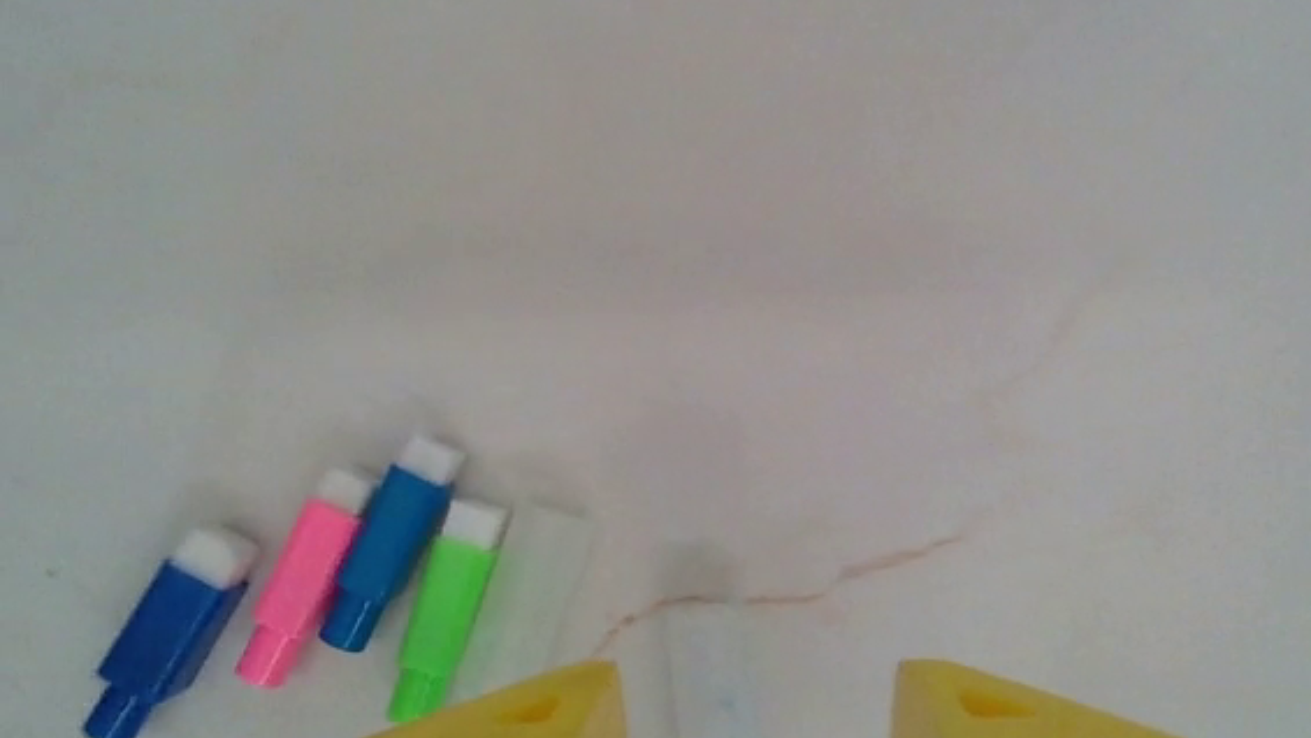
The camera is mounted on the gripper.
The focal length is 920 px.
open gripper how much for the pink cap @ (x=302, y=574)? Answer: ~1 centimetre
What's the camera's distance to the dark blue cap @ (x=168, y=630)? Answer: ~16 centimetres
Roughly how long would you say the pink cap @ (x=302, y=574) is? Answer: ~4 centimetres
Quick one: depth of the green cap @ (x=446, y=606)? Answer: ~17 centimetres
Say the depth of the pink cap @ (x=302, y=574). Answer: ~17 centimetres
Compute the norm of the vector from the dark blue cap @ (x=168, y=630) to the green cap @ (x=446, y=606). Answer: ~5 centimetres
